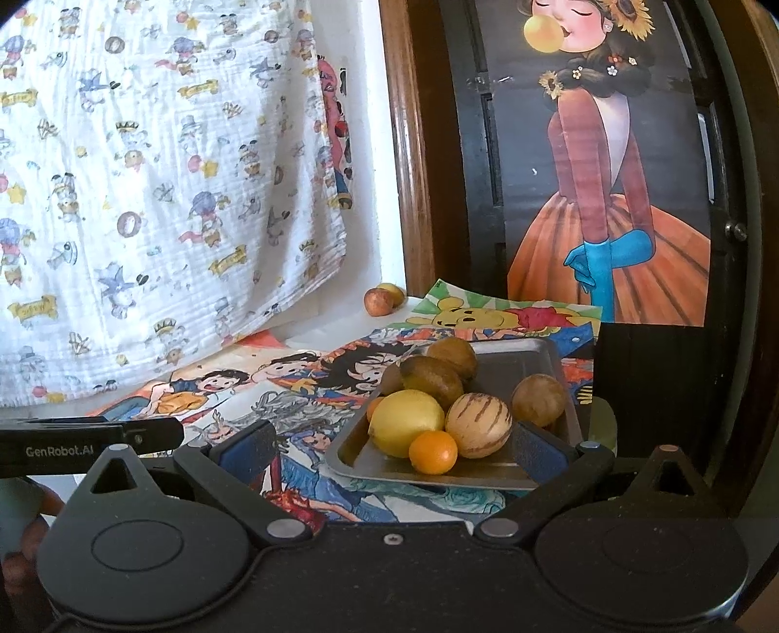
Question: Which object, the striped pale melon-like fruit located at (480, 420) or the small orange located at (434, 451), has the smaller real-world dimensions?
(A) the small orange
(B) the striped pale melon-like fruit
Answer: (A) the small orange

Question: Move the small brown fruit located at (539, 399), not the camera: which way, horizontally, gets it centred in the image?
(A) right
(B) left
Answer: (B) left

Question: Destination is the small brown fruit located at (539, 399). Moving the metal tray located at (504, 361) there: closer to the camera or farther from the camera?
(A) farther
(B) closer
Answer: (B) closer

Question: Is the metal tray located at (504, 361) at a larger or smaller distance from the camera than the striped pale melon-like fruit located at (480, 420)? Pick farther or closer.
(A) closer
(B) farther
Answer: (B) farther

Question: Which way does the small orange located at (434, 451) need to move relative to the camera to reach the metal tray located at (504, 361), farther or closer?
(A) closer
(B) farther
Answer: (B) farther

